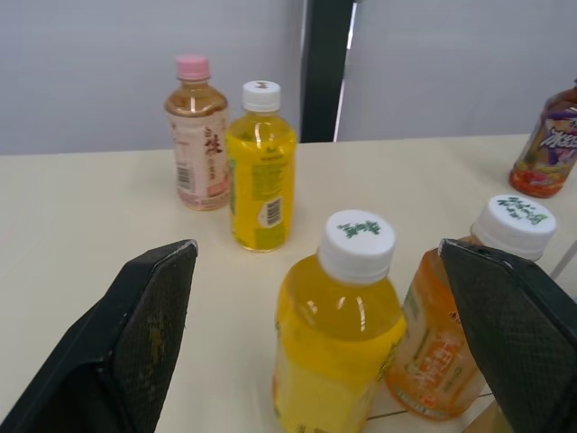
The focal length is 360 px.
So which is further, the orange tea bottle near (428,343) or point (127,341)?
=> The orange tea bottle near (428,343)
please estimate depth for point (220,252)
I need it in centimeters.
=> 35.1 centimeters
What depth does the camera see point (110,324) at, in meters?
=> 0.061 meters
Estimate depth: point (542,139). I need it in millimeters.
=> 425 millimeters
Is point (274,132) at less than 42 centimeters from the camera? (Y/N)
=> Y
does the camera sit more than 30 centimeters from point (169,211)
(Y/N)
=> Y
